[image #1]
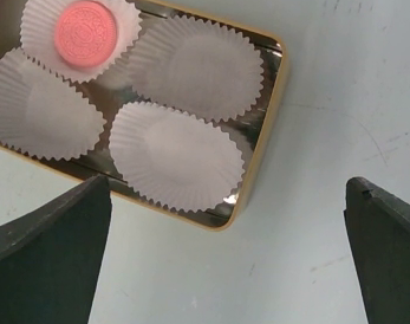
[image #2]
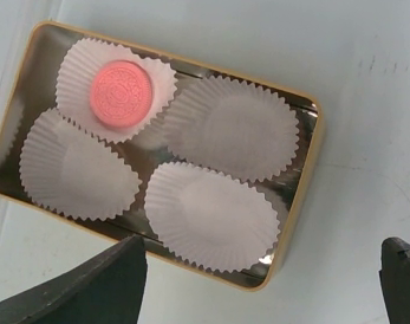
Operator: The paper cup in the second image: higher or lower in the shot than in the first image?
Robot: Lower.
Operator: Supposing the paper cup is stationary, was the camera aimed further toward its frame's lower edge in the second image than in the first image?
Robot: No.
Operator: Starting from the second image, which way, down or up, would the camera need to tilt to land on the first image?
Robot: Down.
